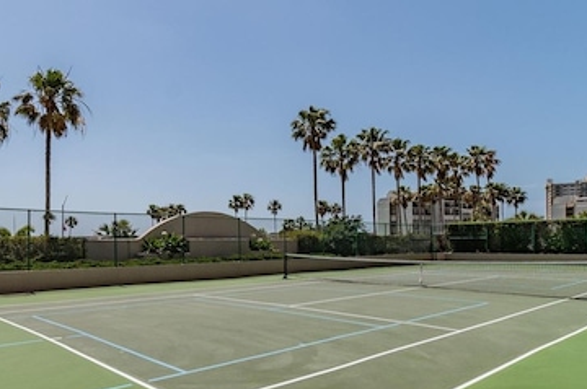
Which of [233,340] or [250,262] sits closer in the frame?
[233,340]

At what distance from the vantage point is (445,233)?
3816cm

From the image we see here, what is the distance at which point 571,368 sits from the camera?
640cm

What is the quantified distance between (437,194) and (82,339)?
67.7 m

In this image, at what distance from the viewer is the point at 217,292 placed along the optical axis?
1640cm

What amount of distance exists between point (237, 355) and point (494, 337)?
452 centimetres

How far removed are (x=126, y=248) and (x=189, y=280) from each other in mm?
3688

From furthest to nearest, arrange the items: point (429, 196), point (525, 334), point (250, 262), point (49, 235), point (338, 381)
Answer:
point (429, 196) → point (250, 262) → point (49, 235) → point (525, 334) → point (338, 381)

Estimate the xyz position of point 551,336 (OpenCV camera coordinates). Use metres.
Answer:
(4.49, 2.52, 8.57)

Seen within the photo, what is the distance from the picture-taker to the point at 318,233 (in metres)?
31.6

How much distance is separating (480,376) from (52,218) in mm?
17825

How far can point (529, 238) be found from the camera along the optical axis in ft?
111

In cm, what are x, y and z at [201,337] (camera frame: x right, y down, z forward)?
(-167, 260, 832)

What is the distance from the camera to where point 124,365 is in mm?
6430

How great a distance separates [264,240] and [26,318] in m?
19.7

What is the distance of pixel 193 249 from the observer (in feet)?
84.6

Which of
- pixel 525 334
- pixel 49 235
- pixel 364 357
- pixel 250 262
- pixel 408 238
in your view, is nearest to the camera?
pixel 364 357

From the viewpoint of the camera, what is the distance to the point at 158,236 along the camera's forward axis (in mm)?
24320

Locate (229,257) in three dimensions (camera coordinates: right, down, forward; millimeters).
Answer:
(-3380, 3369, 24455)

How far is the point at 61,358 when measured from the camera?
677cm

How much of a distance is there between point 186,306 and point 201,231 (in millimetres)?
19117

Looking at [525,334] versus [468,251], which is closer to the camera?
[525,334]

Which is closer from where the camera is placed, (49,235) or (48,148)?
(49,235)
